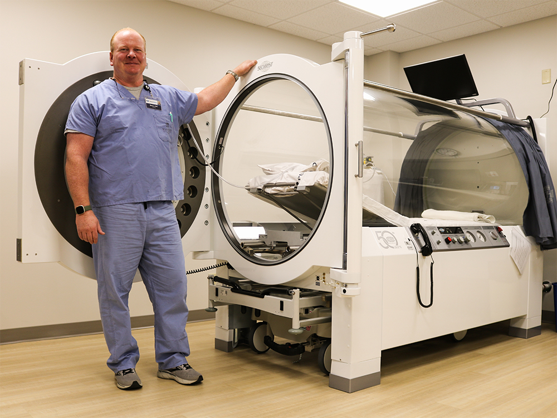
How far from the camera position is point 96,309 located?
11.2 feet

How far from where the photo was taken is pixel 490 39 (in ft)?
14.5

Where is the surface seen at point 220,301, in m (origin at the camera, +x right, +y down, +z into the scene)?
(-0.32, 0.51, 2.77)

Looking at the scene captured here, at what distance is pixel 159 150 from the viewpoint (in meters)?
2.27

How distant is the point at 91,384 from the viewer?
2268mm

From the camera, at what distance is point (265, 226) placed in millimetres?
2787

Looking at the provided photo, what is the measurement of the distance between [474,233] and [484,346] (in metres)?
0.73

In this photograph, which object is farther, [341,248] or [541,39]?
[541,39]

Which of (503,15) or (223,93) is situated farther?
(503,15)

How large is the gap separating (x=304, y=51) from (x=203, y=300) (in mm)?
2494

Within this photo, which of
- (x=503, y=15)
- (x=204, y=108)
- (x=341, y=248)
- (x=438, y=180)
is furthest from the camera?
(x=503, y=15)

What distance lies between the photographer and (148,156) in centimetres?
222

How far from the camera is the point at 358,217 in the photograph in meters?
2.14

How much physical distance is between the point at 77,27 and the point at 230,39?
49.0 inches

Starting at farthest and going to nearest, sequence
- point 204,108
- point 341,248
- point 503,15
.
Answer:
point 503,15 > point 204,108 > point 341,248

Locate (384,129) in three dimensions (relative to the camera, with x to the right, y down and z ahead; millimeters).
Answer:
(555, -418, 2625)

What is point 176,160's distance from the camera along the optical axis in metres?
2.41

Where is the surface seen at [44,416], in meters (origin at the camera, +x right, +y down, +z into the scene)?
(-0.88, 0.78, 1.88)

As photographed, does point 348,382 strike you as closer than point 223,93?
Yes

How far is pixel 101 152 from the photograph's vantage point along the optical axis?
85.4 inches

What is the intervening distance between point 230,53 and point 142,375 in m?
2.74

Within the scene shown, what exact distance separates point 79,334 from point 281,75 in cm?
218

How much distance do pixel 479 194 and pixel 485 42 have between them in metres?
1.81
